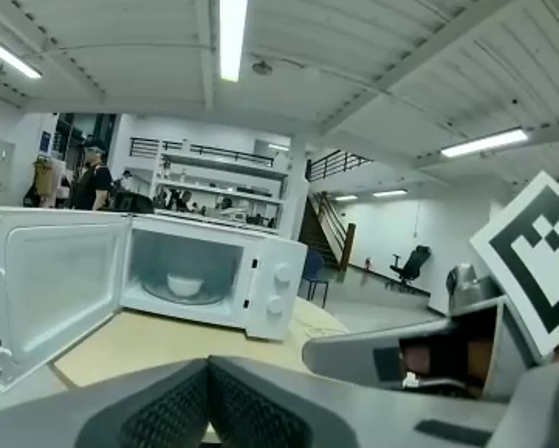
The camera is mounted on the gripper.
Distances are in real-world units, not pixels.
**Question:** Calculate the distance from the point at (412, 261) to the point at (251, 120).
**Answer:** Straight-line distance, the point at (412, 261) to the point at (251, 120): 4.41 meters.

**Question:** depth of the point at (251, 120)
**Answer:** In camera coordinates, the point at (251, 120) has a depth of 3.74 meters.

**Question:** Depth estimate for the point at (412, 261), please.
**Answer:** The distance from the camera to the point at (412, 261) is 5.16 meters.

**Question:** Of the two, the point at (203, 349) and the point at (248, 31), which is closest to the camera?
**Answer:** Comparing the point at (203, 349) and the point at (248, 31), the smaller distance from the camera belongs to the point at (203, 349).

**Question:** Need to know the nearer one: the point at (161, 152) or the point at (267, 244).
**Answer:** For the point at (161, 152) versus the point at (267, 244), closer to the camera is the point at (267, 244).

